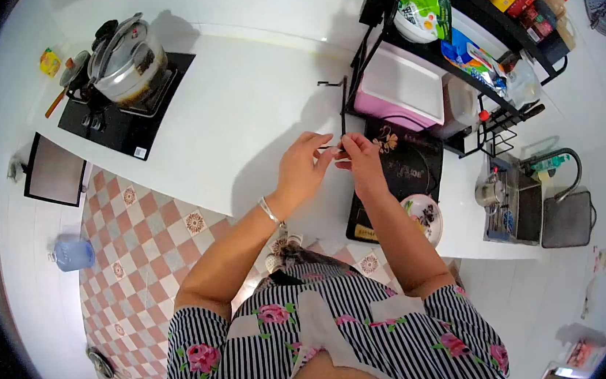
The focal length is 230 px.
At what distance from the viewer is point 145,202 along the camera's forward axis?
1341 millimetres

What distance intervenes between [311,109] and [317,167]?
0.359 m

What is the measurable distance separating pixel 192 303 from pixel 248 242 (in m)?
0.132

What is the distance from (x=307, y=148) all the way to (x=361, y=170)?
96mm

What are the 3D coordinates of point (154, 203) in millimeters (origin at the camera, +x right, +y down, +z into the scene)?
(-1059, 126, 1349)

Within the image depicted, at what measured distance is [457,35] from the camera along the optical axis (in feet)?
1.244

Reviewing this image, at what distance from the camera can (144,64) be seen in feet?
1.382

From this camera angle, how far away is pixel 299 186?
0.352 meters

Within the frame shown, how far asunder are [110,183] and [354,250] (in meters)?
1.949

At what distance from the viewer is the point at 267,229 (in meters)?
0.339

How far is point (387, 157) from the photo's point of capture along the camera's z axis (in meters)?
0.594

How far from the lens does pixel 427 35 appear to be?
1.133 ft

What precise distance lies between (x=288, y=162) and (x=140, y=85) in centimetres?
51.9

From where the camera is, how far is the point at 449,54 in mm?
393

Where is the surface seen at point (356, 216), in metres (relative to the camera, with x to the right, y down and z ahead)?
(0.136, 0.071, 0.563)

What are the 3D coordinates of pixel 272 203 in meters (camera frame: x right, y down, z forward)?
(-0.047, 0.022, 0.349)

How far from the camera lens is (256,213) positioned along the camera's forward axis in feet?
1.117

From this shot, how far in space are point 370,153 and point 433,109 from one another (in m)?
0.373
